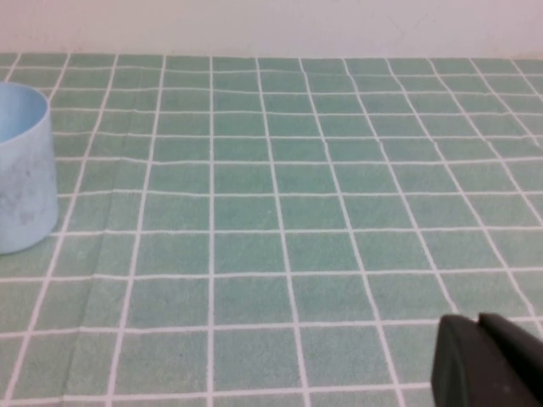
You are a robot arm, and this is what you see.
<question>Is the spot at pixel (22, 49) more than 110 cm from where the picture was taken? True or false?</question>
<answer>False</answer>
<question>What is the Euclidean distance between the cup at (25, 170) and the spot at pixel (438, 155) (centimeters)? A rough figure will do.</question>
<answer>Approximately 34 cm</answer>
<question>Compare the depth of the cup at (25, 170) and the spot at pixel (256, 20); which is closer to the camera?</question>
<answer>The cup at (25, 170)</answer>
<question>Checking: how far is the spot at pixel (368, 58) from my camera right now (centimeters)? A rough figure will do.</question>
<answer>Approximately 62 cm</answer>
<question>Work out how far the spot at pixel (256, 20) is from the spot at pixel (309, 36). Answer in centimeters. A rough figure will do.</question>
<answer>Approximately 6 cm</answer>
